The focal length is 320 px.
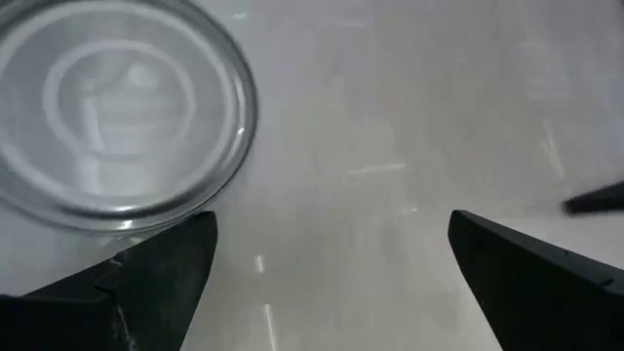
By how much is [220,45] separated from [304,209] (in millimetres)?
88

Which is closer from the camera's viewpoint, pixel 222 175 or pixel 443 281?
pixel 222 175

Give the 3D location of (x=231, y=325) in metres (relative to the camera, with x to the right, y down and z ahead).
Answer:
(-0.033, 0.061, 0.129)

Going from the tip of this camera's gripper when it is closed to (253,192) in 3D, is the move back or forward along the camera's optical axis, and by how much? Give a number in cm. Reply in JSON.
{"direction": "forward", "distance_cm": 3.4}

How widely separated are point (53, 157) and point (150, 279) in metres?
0.09

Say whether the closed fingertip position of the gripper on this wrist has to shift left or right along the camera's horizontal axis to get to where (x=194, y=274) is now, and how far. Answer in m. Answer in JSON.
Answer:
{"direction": "left", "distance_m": 0.044}

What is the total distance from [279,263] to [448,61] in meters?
0.17

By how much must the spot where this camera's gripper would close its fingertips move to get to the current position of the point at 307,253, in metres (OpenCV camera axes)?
(-0.013, 0.017, 0.037)

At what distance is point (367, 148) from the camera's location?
0.17m

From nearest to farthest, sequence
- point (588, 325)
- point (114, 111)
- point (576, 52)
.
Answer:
1. point (588, 325)
2. point (114, 111)
3. point (576, 52)

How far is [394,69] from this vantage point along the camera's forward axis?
0.19 meters

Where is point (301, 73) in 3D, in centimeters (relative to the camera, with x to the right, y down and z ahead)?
(-0.6, -5.3, 16.5)

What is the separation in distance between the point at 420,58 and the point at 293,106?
0.09 metres

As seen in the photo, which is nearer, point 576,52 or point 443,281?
point 443,281

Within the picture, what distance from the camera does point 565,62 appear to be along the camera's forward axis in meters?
0.26

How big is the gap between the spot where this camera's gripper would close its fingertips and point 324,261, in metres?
0.04

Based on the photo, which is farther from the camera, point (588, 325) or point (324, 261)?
point (324, 261)

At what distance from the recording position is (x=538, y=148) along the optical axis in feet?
0.72

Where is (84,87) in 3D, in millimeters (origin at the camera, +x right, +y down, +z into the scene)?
(-92, -36, 127)

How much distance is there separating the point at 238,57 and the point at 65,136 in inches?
3.14

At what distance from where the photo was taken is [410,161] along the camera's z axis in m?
0.18

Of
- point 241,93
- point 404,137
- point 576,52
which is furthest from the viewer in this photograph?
point 576,52

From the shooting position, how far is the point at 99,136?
125 millimetres

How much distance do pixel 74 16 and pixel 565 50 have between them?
0.34 m

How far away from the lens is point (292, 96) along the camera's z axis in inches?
6.30

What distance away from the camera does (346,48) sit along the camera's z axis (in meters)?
0.18

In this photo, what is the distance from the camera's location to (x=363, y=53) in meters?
0.18
